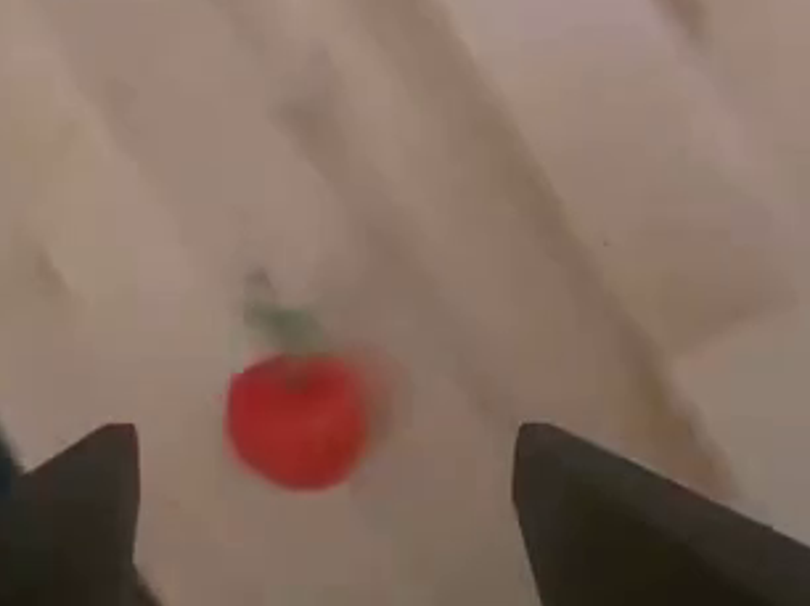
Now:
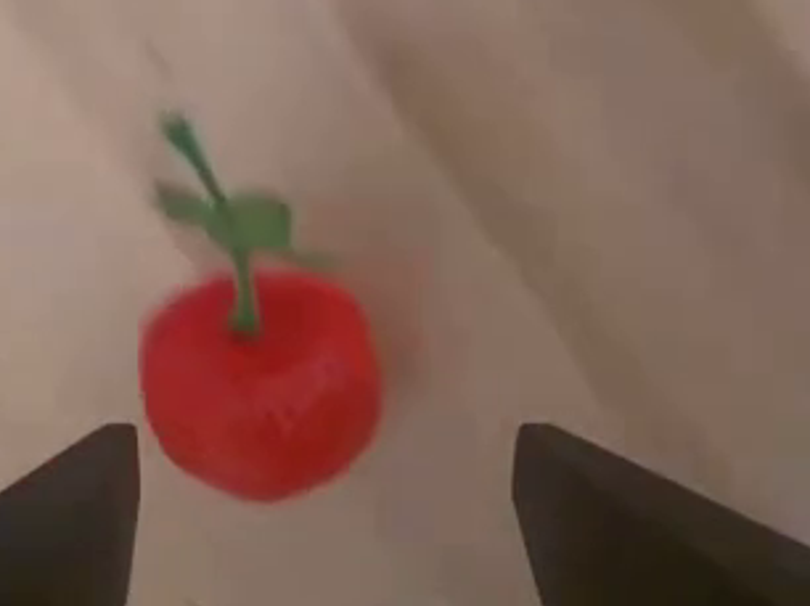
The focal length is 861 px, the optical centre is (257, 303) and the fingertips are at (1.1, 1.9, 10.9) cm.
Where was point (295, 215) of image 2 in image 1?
[319, 325]
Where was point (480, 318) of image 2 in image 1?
[425, 390]
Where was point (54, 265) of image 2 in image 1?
[167, 349]
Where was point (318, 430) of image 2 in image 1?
[331, 451]
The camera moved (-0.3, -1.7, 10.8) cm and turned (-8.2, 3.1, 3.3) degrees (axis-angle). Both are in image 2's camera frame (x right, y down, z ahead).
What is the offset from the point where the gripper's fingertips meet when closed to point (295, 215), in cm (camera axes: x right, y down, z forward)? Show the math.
In image 1: (319, 325)
Lens distortion: small
With the camera's turn undone = (319, 325) rotated by (8.2, -3.1, -3.3) degrees = (270, 199)
Disparity in x = 270 − 295 = -25 px
Pixels from centre = 270 − 257 = 13 px
Depth = (focal length × move right − pixels from centre × move ahead) ÷ disparity = (861 × (-0.3) − 13 × 10.8) ÷ (-25) = (-258.3 − 140.4) ÷ (-25) = -398.7 ÷ (-25) = 15.9 cm
Right of the camera = (x − centre x) × depth ÷ focal length = (295 − 257) × 15.9 ÷ 861 = 0.7 cm
Down from the camera = (y − centre y) × depth ÷ focal length = (215 − 303) × 15.9 ÷ 861 = -1.6 cm
Offset = (right, down, depth) − fingertips = (0.7, -1.6, 15.9) − (1.1, 1.9, 10.9) = (-0.4, -3.5, 5.0) cm
If I closed now, would that point be between the fingertips? no
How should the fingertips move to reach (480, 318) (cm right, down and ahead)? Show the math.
In image 1: (425, 390)
Lens distortion: small
With the camera's turn undone = (425, 390) rotated by (8.2, -3.1, -3.3) degrees = (378, 258)
Disparity in x = 378 − 480 = -102 px
Pixels from centre = 378 − 257 = 121 px
Depth = (focal length × move right − pixels from centre × move ahead) ÷ disparity = (861 × (-0.3) − 121 × 10.8) ÷ (-102) = (-258.3 − 1306.8) ÷ (-102) = -1565.1 ÷ (-102) = 15.3 cm
Right of the camera = (x − centre x) × depth ÷ focal length = (480 − 257) × 15.3 ÷ 861 = 4.0 cm
Down from the camera = (y − centre y) × depth ÷ focal length = (318 − 303) × 15.3 ÷ 861 = 0.3 cm
Offset = (right, down, depth) − fingertips = (4.0, 0.3, 15.3) − (1.1, 1.9, 10.9) = (2.9, -1.6, 4.4) cm
If I closed now, would that point be between the fingertips? no
